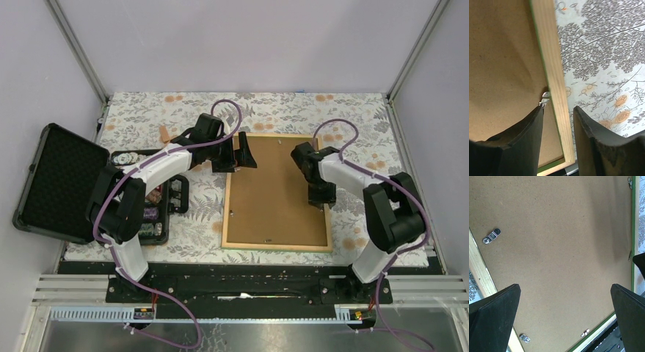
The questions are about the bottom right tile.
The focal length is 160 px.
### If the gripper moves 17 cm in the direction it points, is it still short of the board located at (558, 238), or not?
nope

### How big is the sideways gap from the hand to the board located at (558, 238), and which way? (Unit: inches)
left 0.5 in

